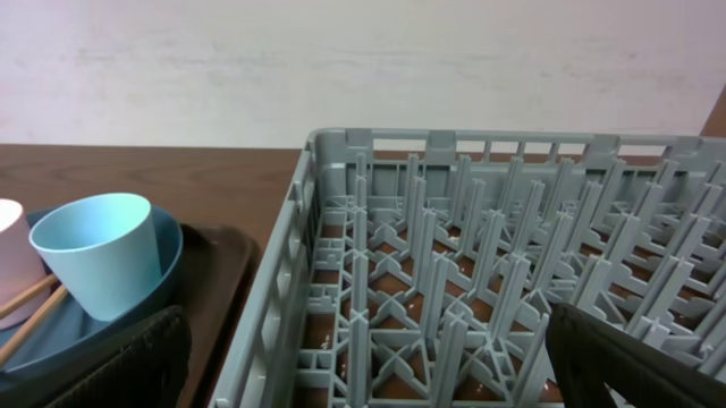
Tell me how much farther the gripper must advance to line up with the blue plate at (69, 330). Tell me briefly.
Answer:
0.145 m along the approach axis.
0.3 m forward along the gripper axis — would that still leave it short of the pink cup at (20, 264)? Yes or no?
Answer:
No.
how much distance between gripper fingers and the light blue cup at (117, 279)
Tell me briefly.
Answer:
About 0.251 m.
For the next grasp on the blue plate, shift left or shift right? Tell me briefly.
Answer:
Easy: left.
What's the lateral misalignment of the pink cup at (20, 264) relative to the jaws? Tell me briefly.
Answer:
0.256 m to the left.
